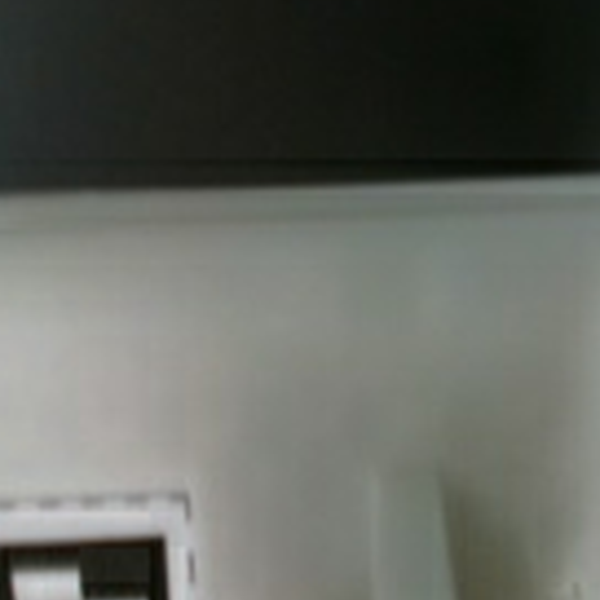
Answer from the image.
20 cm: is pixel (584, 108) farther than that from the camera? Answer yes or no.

no

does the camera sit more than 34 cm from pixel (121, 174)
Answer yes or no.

no

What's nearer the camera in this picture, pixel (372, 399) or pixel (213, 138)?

pixel (372, 399)

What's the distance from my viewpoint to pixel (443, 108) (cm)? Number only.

13.4

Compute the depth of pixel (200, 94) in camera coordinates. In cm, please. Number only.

14.2

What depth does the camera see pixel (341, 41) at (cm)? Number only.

13.5

